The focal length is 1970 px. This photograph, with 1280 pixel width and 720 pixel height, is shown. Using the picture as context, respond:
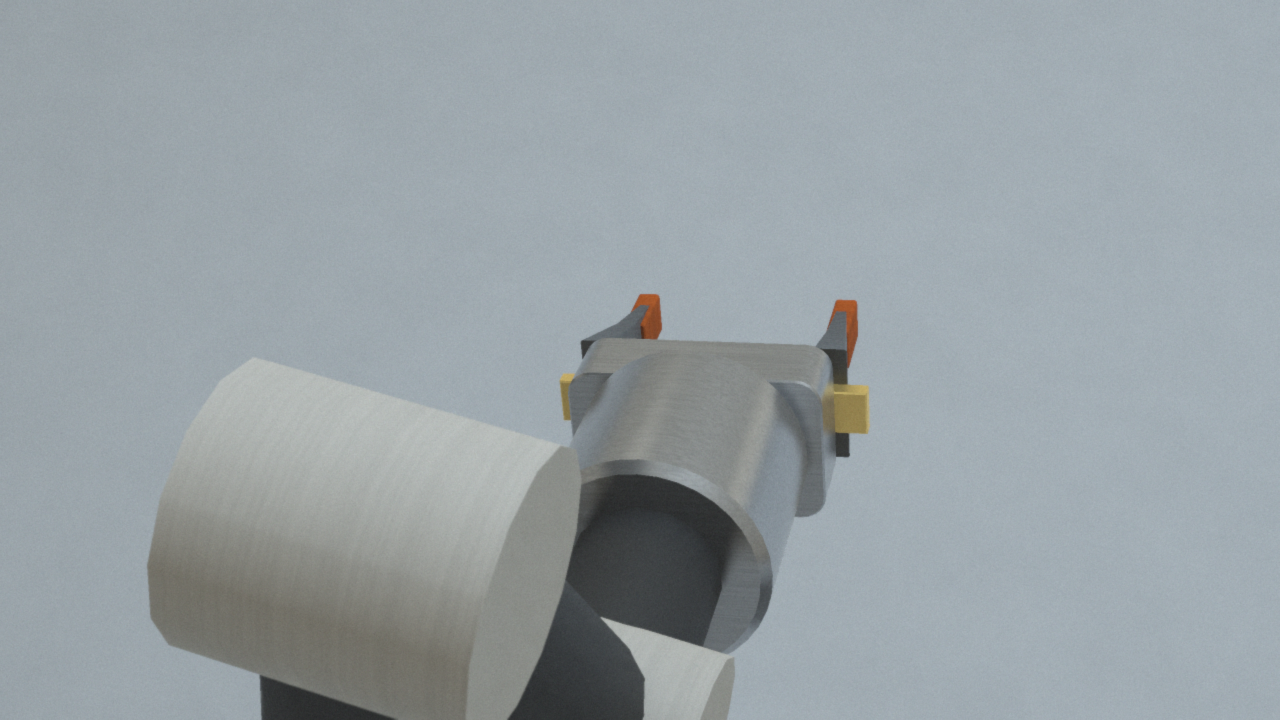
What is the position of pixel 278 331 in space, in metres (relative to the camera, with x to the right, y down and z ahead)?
(-0.218, -0.017, 1.186)

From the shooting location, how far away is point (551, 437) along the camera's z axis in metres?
1.134

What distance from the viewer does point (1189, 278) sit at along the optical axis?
4.058ft

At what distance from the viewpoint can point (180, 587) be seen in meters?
0.346

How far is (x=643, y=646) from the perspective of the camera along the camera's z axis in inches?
19.03

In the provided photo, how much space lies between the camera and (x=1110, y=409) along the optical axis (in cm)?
115.9

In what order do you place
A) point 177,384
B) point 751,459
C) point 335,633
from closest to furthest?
point 335,633, point 751,459, point 177,384

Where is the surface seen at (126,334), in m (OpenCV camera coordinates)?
(-0.308, -0.015, 1.181)

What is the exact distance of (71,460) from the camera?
1.113m

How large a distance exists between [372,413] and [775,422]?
0.248 metres

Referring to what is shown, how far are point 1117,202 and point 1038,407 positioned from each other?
7.73 inches

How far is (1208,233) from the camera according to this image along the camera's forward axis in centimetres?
126.6

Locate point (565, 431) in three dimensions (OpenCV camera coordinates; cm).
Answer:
(-4.3, 4.1, 113.7)

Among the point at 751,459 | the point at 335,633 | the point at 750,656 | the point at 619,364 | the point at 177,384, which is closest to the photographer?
the point at 335,633

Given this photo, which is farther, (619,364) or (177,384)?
(177,384)

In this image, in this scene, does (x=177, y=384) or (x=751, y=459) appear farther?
(x=177, y=384)

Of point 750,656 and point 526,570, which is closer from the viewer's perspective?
point 526,570

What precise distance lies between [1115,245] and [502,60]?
1.430 feet

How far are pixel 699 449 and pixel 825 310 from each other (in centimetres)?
66.9

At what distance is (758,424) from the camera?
576 mm

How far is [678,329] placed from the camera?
1195 millimetres

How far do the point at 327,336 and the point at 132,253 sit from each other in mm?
146

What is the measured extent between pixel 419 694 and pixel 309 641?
0.021 m
